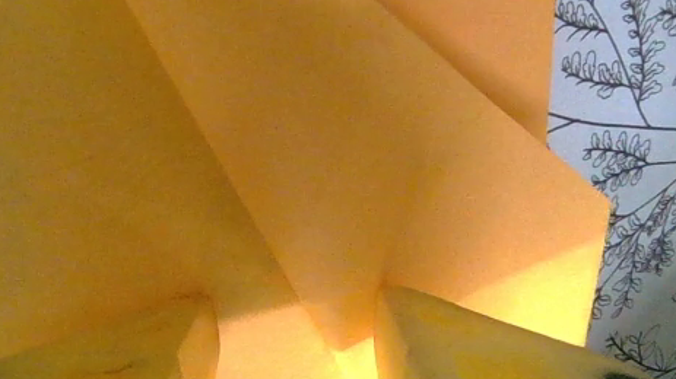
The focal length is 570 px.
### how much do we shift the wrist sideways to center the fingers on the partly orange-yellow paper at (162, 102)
Roughly 18 mm left.

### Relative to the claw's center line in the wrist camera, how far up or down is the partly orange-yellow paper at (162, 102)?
Nudge it 38 mm up.

